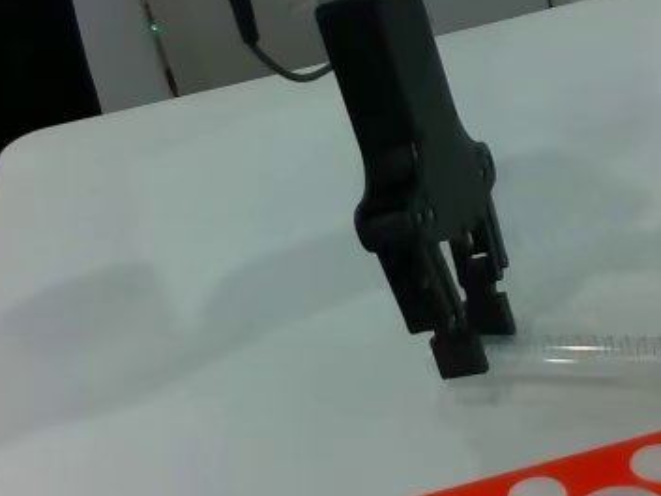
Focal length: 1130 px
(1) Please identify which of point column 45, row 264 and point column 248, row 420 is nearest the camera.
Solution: Point column 248, row 420.
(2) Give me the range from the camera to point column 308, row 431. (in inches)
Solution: Close to 18.1 inches.
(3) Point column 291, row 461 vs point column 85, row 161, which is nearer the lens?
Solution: The closer one is point column 291, row 461.
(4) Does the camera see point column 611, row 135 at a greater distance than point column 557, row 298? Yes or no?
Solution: Yes.
